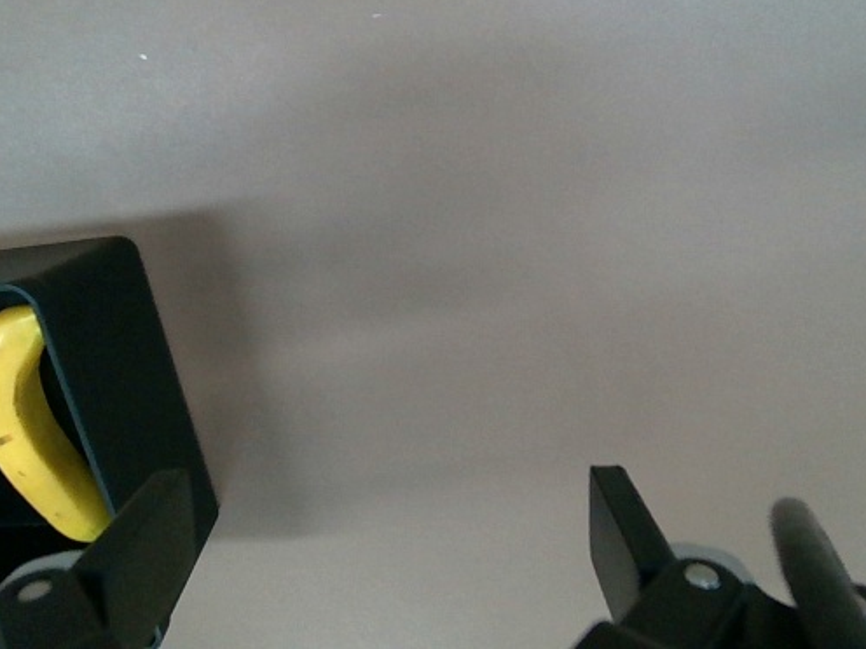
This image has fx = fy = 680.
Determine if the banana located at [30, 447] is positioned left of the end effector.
Yes.
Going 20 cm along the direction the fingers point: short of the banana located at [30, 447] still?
Yes.
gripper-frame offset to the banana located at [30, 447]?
23.4 cm to the left / 9.9 cm down / 23.8 cm forward.
